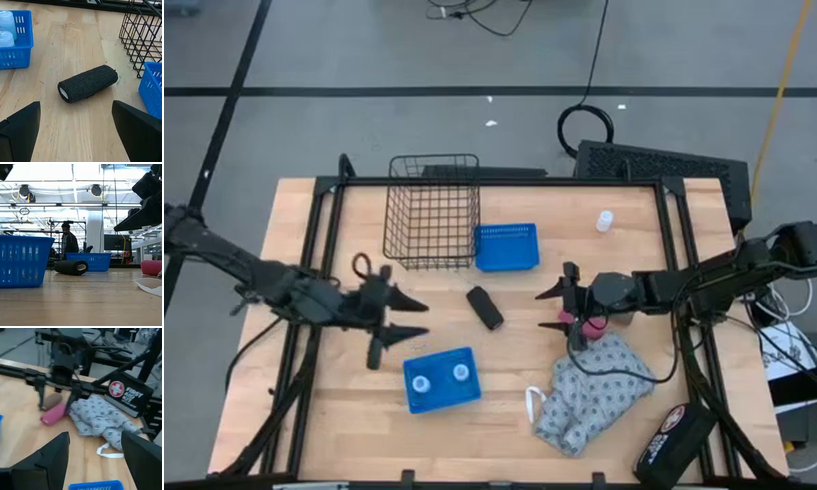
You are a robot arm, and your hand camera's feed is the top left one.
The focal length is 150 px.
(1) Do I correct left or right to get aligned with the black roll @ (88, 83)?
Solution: Right
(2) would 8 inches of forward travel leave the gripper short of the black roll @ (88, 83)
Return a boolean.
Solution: False
